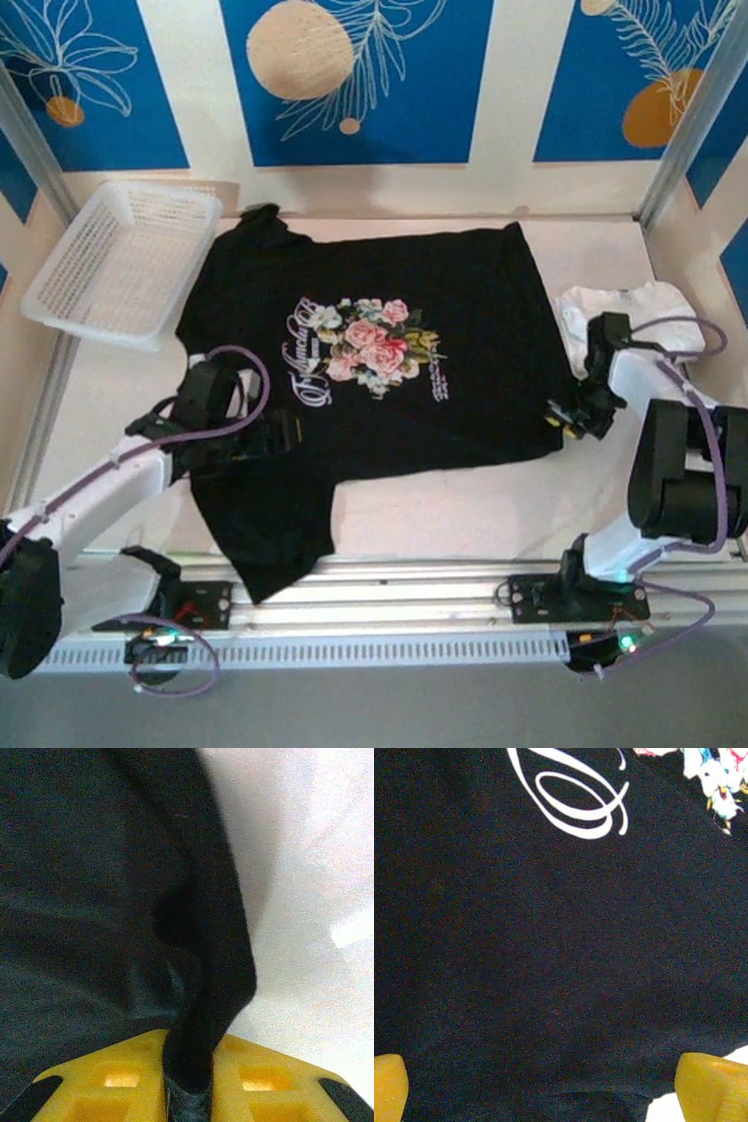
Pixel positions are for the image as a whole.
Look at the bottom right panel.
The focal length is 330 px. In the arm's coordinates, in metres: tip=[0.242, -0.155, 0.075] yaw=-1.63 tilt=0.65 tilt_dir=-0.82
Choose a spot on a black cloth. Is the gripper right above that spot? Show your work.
Black cloth: pixel (519, 958)
Spot straight below the gripper: (483, 1030)
Offset right in the image ~ 0.017 m
Offset up in the image ~ 0.030 m
Image right, in the arm's axes = (cos(yaw), sin(yaw)) = (cos(-1.63), sin(-1.63)) = (-0.059, -0.998)
Image up, in the arm's axes = (-sin(yaw), cos(yaw)) = (0.998, -0.059)
Move = offset right * image right + offset up * image up = 0.017 * (-0.059, -0.998) + 0.030 * (0.998, -0.059) = (0.029, -0.019) m
Target = tip + move = (0.242, -0.155) + (0.029, -0.019) = (0.271, -0.174) m
Length of the move = sqrt(0.029**2 + (-0.019)**2) = 0.035 m
Lined up (within 0.02 m)? 0.035 >= 0.02, so no
